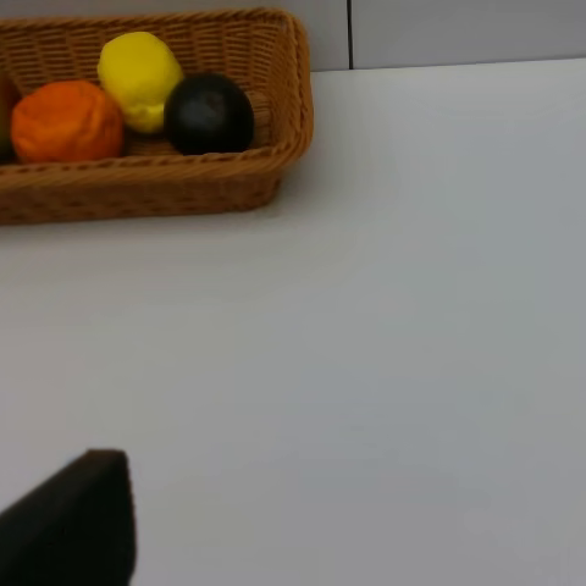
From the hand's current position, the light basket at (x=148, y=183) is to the left.
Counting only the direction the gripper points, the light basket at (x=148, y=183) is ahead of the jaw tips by 37cm.
